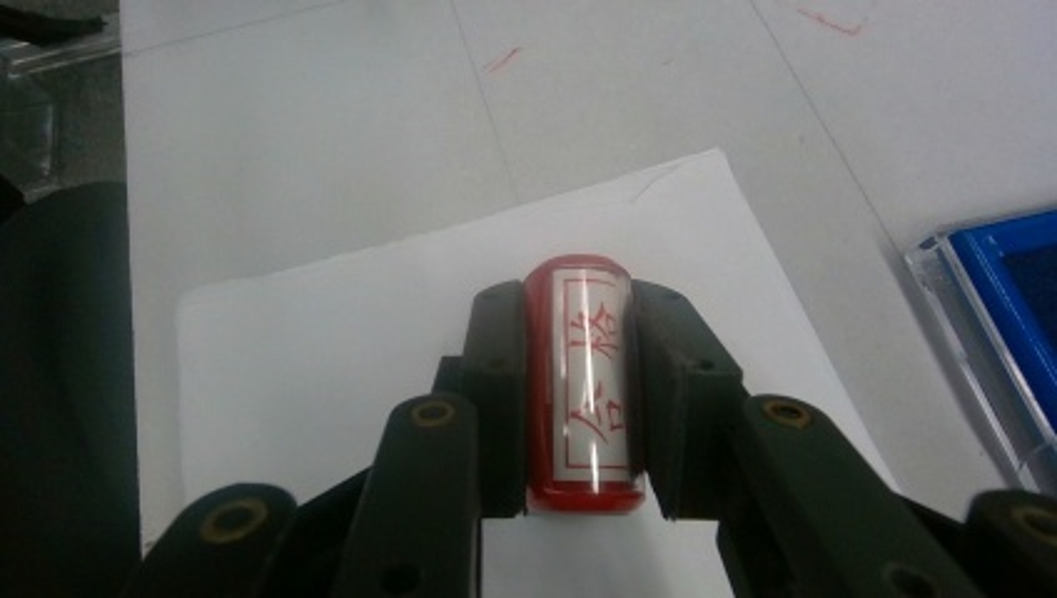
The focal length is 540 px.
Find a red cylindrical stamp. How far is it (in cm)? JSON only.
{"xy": [584, 467], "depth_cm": 8.0}
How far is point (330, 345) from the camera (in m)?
0.136
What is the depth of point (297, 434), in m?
0.129
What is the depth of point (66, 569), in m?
0.191
